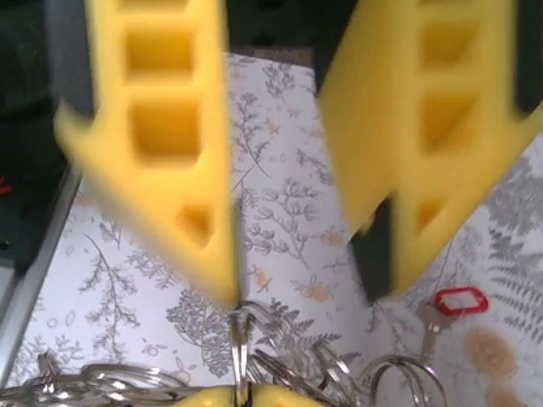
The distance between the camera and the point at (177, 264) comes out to 7.9 cm.
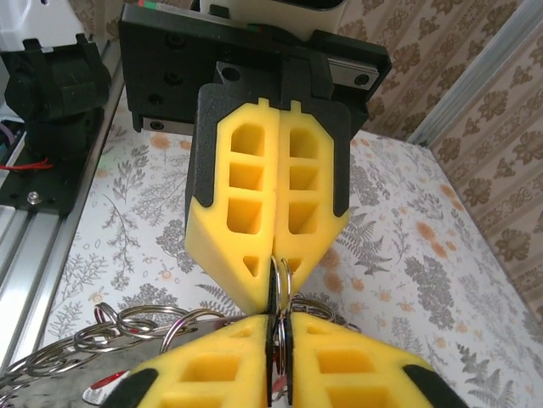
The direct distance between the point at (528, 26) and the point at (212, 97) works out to 84.7 cm.
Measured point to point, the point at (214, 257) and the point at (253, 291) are 1.6 cm apart.
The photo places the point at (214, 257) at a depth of 10.1 cm.
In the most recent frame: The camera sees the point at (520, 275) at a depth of 62.1 cm.
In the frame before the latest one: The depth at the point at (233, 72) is 56.9 cm.
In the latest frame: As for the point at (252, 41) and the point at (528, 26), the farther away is the point at (528, 26).
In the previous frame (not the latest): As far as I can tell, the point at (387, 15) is 8.7 cm from the camera.
